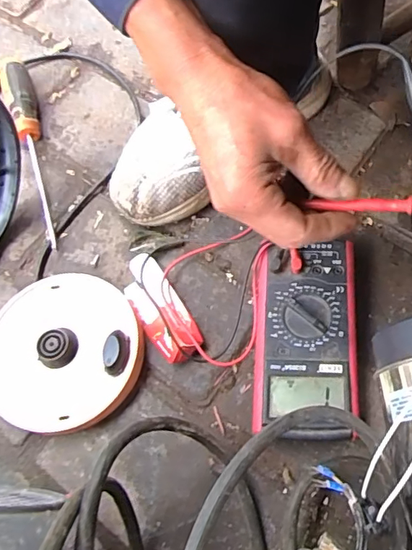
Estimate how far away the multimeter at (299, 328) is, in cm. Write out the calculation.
Edges: (306, 245), (305, 439)
True span ≈ 17.1 cm
Span in pixels = √((306 - 305)² + (439 - 245)²) = 194 px
Focal length ≈ 480 px
Distance from the camera = focal length × true span / span in pixels = 480 × 17.1 / 194 = 42.3 cm
